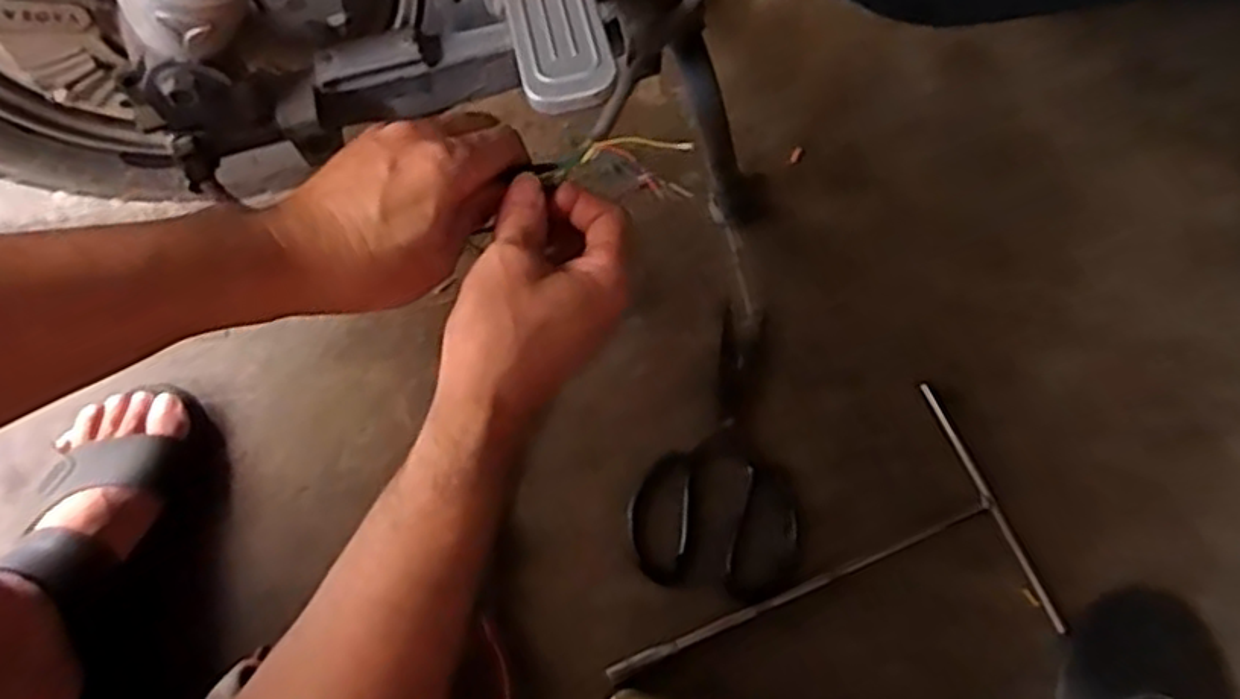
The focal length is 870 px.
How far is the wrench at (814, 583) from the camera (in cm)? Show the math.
Edges: (605, 673), (1064, 618)
Actual span across the line of sight ≈ 32.5 cm
Apparent span = √((1064 - 605)² + (673 - 618)²) = 462 px
Distance from the camera = focal length · actual span / apparent span = 870 · 32.5 / 462 = 61.2 cm
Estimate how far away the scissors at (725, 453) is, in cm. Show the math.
Edges: (726, 306), (752, 602)
Actual span across the line of sight ≈ 21.9 cm
Apparent span = √((752 - 726)² + (602 - 306)²) = 297 px
Distance from the camera = focal length · actual span / apparent span = 870 · 21.9 / 297 = 64.2 cm
